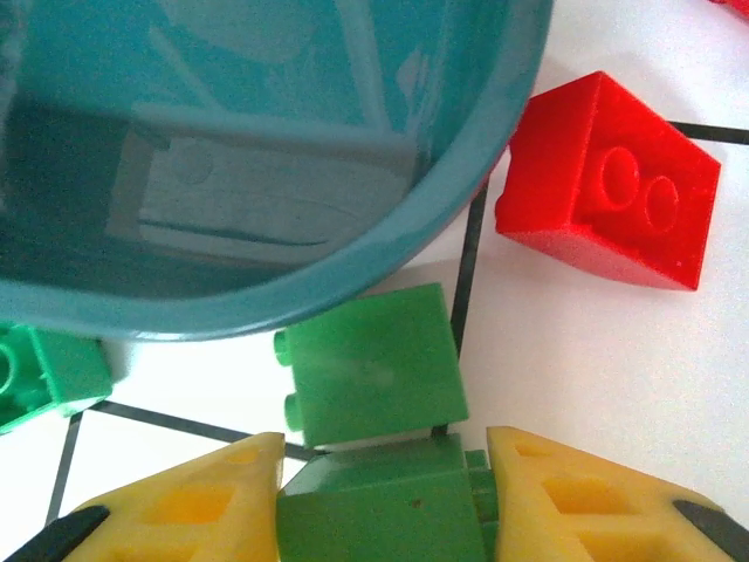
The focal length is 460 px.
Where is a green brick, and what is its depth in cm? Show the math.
Position in the image: (372, 362)
Opposite edges: (295, 382), (454, 350)
Size in pixels = sqrt((454 - 295)^2 + (382 - 350)^2) = 162 px
Real size ≈ 3.8 cm
Depth = focal length * real size / size in pixels = 460 * 3.8 / 162 = 10.8 cm
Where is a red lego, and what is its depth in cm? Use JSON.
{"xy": [610, 193], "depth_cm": 9.4}
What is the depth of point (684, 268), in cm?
10.5
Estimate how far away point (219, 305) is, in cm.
5.9
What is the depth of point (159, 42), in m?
0.135
